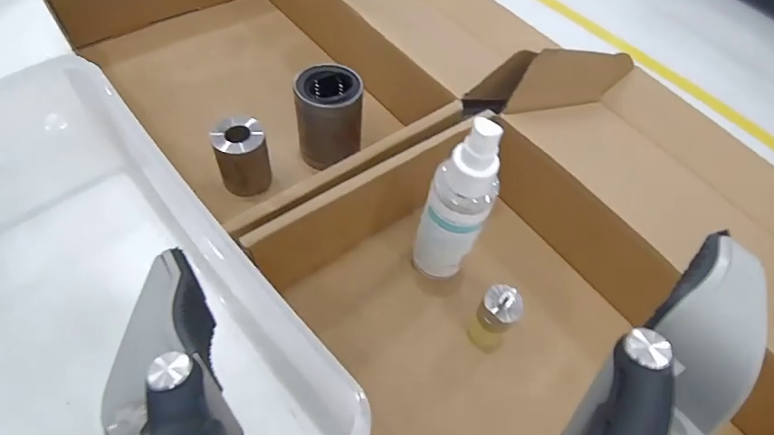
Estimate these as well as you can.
**If the photo were rotated 90 degrees counterclockwise, would the white spray bottle at [457, 205] appear above or below the grey steel cylinder at [240, 154]?**
Above

**To set a block down between the grey steel cylinder at [240, 154] and the white spray bottle at [457, 205] in the image, which side of the grey steel cylinder at [240, 154] should it go on, right or left?**
Right

